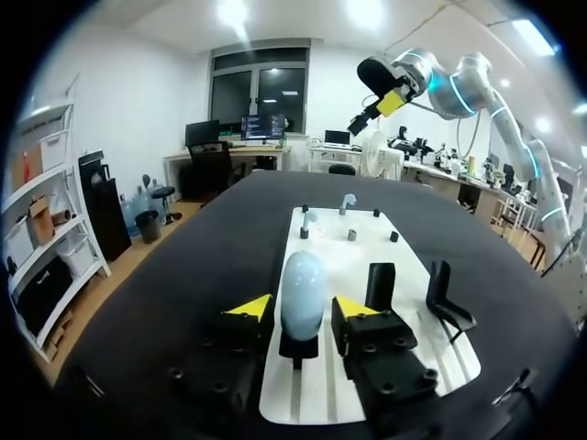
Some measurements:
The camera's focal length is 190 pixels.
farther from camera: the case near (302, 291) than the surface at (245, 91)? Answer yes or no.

no

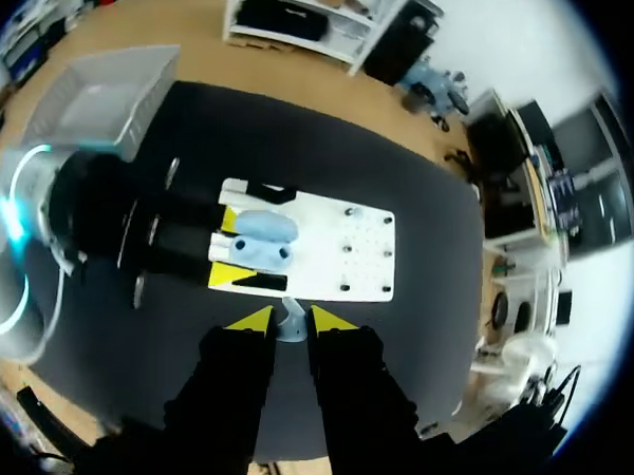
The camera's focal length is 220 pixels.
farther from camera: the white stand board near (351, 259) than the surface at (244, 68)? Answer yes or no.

no

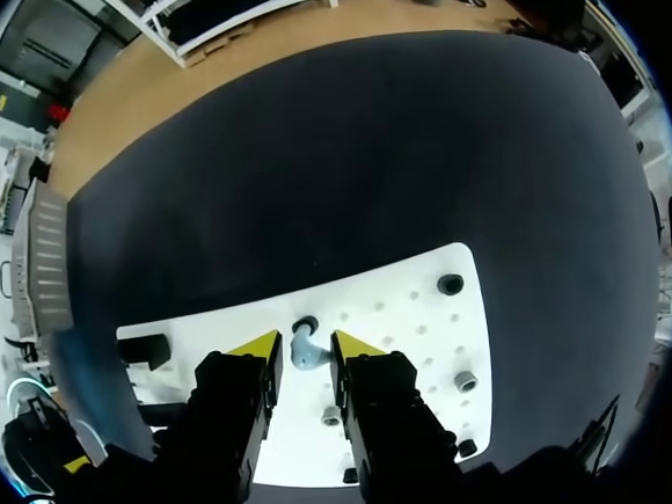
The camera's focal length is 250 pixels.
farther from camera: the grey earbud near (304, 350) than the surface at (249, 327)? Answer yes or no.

no

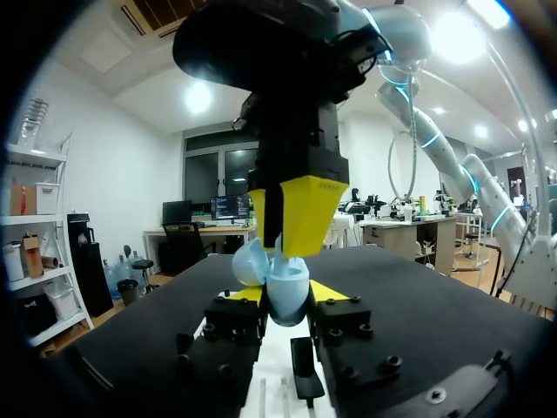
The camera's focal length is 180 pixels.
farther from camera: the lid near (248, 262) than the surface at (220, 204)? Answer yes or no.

no

